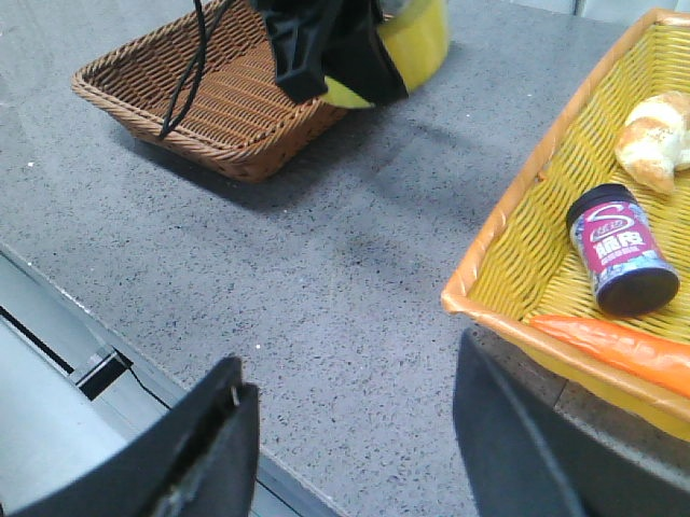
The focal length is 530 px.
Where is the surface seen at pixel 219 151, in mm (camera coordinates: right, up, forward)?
(-94, 73, 411)

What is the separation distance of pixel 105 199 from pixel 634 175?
0.447 m

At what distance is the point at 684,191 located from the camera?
1.384ft

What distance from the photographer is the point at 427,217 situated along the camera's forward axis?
43.7 centimetres

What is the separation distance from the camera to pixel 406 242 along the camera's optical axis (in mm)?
418

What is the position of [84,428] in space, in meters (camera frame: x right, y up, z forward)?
(-0.585, -0.415, 1.220)

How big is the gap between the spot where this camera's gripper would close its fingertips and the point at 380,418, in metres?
0.217

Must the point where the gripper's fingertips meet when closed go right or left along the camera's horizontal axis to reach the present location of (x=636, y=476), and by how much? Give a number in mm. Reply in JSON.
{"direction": "right", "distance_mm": 34}

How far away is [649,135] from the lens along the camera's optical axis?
1.329 ft

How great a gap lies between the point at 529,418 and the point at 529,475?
1.1 centimetres

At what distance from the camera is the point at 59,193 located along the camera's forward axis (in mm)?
496

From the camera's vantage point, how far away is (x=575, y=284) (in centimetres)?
36.5

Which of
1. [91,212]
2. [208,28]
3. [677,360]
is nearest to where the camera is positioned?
[677,360]

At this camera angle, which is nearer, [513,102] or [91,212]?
[91,212]

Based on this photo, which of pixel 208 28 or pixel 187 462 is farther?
pixel 208 28

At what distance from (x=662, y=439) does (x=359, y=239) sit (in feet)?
0.777

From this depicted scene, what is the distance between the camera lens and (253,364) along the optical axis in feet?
1.158

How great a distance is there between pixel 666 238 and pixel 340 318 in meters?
0.246

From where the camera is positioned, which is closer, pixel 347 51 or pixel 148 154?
pixel 347 51

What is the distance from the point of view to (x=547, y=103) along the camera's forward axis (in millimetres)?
536

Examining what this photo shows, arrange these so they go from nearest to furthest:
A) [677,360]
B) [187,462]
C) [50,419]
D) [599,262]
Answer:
[187,462]
[677,360]
[599,262]
[50,419]

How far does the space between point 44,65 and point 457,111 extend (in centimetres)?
52.4

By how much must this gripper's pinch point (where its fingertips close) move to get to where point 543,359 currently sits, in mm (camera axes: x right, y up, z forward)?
(107, -30, 173)

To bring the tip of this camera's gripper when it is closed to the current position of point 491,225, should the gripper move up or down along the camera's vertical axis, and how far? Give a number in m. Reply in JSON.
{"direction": "up", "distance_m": 0.045}

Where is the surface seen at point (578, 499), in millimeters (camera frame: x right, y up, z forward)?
(27, -29, 62)

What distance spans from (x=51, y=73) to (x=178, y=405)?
0.705 m

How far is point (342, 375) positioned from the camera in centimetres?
34.2
